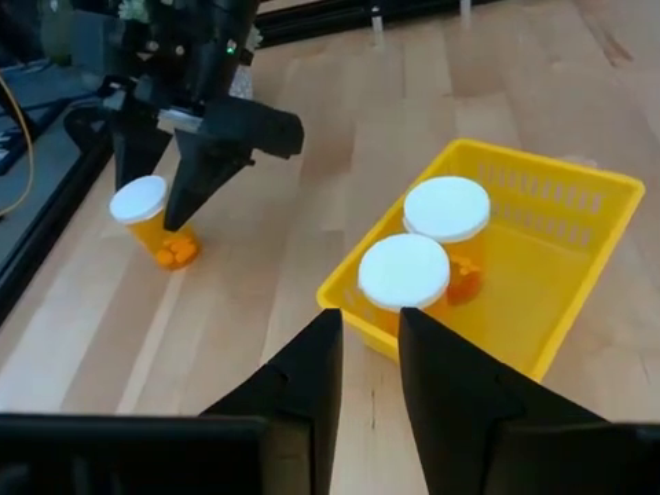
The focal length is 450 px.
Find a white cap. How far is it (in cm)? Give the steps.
Position in the image: (404, 263)
Endpoints: (359, 272), (448, 272)
Size in pixels = 448 − 359 = 89 px
True size ≈ 4.1 cm
Distance from the camera = focal length × true size ÷ size in pixels = 450 × 4.1 ÷ 89 = 20.7 cm
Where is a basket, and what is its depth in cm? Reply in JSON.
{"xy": [563, 204], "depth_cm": 26.4}
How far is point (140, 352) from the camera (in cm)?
30.4
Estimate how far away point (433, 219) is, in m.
0.226
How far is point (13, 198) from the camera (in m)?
2.146
